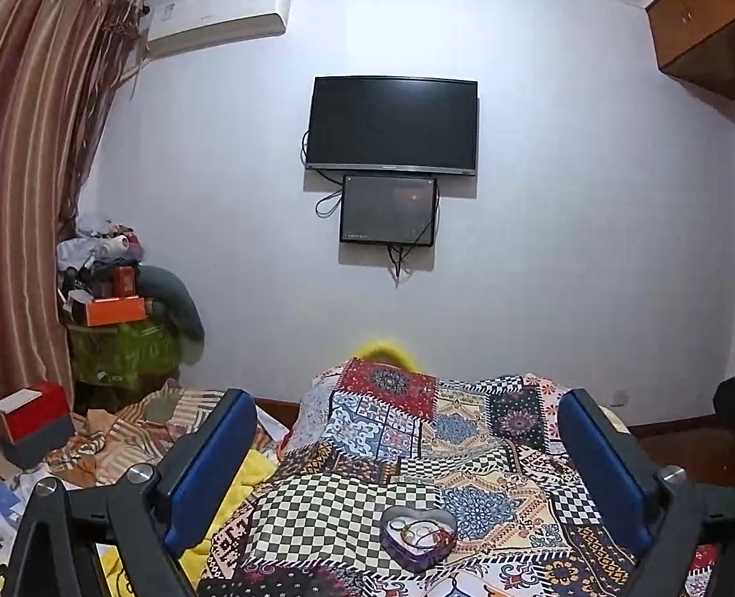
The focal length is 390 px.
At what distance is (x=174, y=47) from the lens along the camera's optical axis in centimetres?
161.8

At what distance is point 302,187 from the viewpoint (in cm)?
165.7

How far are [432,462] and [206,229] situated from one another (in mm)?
1520

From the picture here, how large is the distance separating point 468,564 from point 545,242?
4.922 feet

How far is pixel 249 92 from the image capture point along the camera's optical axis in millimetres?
1623

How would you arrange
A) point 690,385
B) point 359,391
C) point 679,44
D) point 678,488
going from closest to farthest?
point 678,488 < point 359,391 < point 679,44 < point 690,385

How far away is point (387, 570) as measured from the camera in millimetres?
382

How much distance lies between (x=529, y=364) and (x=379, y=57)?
5.238 feet

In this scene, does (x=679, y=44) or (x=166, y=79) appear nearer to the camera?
(x=679, y=44)

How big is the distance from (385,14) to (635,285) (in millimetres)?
1815

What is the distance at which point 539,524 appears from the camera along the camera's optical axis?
0.412 m

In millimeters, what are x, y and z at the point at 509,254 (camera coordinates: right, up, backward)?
(617, 194, -1596)

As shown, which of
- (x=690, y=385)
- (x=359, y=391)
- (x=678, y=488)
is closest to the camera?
(x=678, y=488)

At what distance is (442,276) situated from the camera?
5.393 ft

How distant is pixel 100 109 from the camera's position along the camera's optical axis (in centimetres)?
159.3

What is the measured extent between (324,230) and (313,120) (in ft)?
1.627

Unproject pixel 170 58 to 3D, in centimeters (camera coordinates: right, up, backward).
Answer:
(-115.2, 132.1, -164.8)

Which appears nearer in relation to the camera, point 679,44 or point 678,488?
point 678,488

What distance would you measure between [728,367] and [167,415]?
9.197ft

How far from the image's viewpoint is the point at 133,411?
1.066 m

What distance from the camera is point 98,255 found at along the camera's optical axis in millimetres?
1437

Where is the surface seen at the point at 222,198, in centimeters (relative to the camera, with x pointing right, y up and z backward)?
(-70.1, 46.7, -170.2)
